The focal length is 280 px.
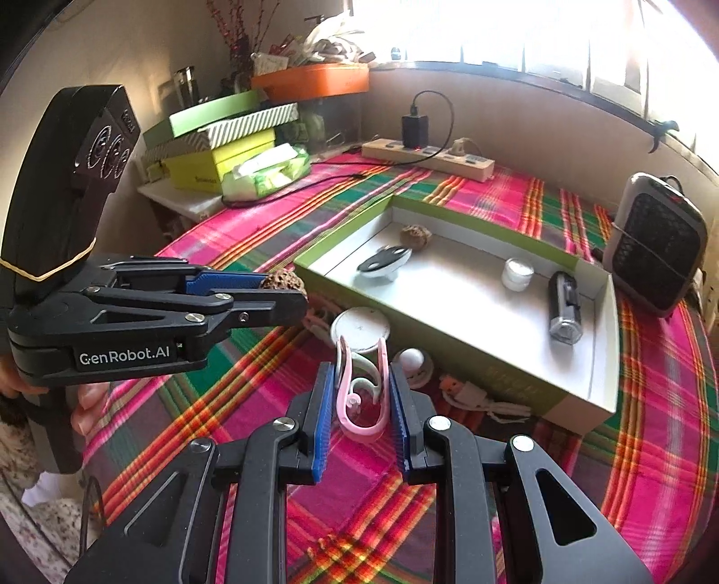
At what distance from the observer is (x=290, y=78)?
1.428 feet

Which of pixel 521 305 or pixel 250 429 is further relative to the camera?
pixel 521 305

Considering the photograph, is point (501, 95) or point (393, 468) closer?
point (393, 468)

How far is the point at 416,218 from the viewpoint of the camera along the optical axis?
0.916 ft

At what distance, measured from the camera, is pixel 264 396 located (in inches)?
6.54

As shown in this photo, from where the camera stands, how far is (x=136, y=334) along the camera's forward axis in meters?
0.064

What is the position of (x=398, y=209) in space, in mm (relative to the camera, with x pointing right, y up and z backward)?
(45, 100, -286)

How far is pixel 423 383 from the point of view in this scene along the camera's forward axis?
0.154 meters

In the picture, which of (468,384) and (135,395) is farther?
(135,395)

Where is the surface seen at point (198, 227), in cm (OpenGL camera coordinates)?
(-23.5, 11.1, -35.2)

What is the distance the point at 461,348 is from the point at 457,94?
578 millimetres

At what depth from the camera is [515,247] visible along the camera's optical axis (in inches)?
8.88

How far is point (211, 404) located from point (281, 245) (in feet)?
0.604

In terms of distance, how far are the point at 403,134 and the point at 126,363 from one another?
53.3 centimetres

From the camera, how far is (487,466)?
0.204ft

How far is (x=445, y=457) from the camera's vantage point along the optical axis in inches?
2.58

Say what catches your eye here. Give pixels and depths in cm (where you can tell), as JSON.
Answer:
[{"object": "white cable", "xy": [476, 397]}, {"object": "pink clip", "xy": [362, 395], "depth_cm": 11.0}, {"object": "white knob", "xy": [411, 361], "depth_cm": 14.5}, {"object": "white-floored box", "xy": [597, 395]}, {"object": "small heater", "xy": [658, 251]}, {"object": "white round lid", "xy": [360, 330], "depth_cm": 16.0}]

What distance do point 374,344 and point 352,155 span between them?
1.644 feet
